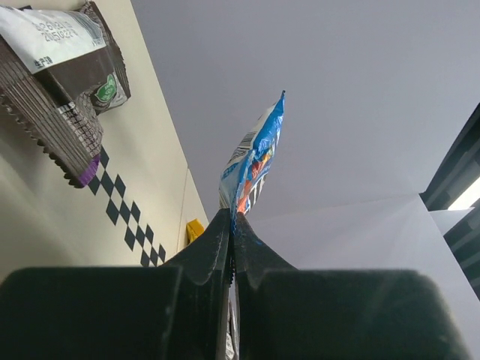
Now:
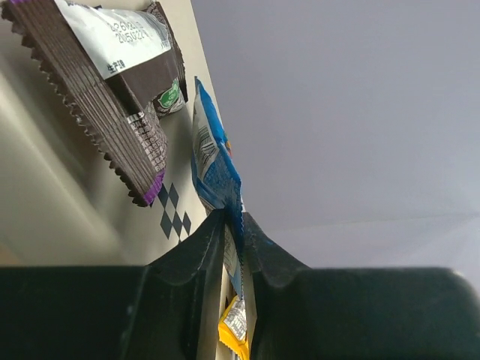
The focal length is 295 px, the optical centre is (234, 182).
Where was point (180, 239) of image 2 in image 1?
[130, 227]
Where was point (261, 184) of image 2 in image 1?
[219, 178]
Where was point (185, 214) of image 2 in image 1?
[133, 203]
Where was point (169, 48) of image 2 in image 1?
[102, 46]
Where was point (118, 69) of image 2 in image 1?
[45, 64]
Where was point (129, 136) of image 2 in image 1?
[61, 125]
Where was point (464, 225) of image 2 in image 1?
[405, 205]
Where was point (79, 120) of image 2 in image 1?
[9, 109]
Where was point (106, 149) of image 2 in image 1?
[39, 136]
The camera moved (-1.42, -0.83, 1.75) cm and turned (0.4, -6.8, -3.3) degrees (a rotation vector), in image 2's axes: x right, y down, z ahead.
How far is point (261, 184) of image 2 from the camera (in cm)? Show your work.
In image 1: (219, 178)
Lens distortion: small
Corrected for the turn = (219, 178) rotated by (-0.4, 6.8, 3.3) degrees = (254, 180)
Shift in x = 254 - 261 = -7 px, too small to triangulate
Depth ≈ 66.9 cm
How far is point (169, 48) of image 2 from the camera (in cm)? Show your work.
In image 1: (102, 46)
Lens distortion: small
Corrected for the turn = (102, 46) rotated by (-0.4, 6.8, 3.3) degrees = (150, 48)
Shift in x = 150 - 169 = -19 px
Pixels from centre = 150 - 234 = -84 px
Depth = (focal length × move right - pixels from centre × move ahead) / shift = (295 × (-1.42) - (-84) × 1.75) / (-19) = (-418.9 - (-147)) / (-19) = -271.9 / (-19) = 14.3 cm
